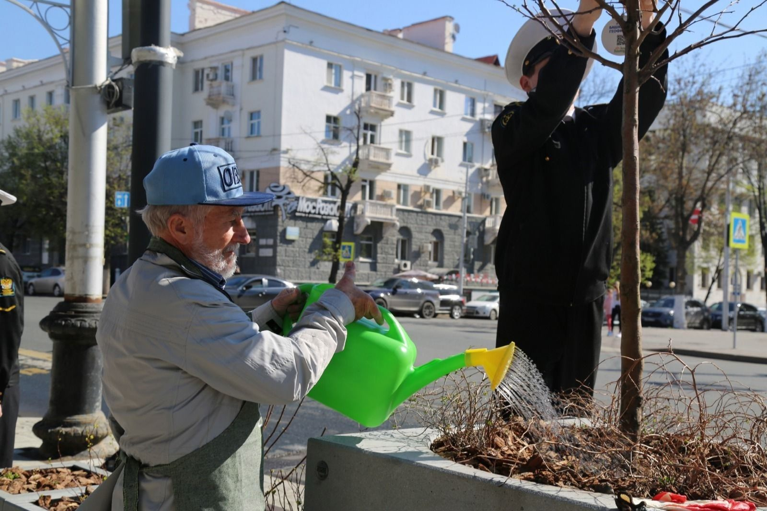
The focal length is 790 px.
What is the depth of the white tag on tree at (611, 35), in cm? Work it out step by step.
Opposite edges: (608, 20), (620, 56)
True span ≈ 15.1 cm
Apparent span = √((620 - 608)² + (56 - 20)²) = 38 px
Depth = focal length · true span / apparent span = 790 · 15.1 / 38 = 313.9 cm
